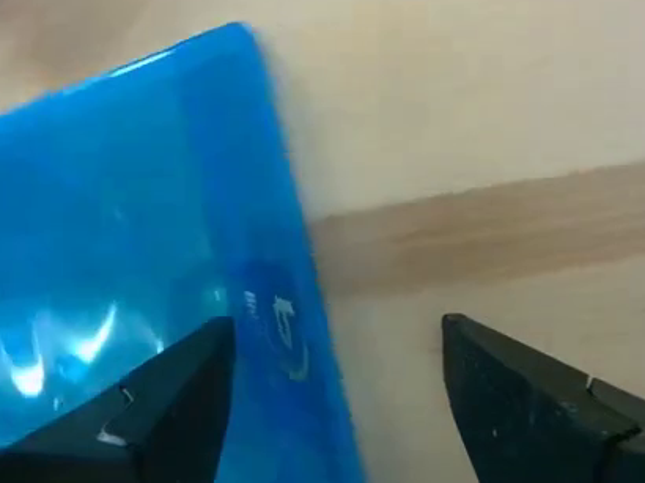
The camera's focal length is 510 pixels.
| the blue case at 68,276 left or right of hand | left |
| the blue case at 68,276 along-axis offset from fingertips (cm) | 3.2 |
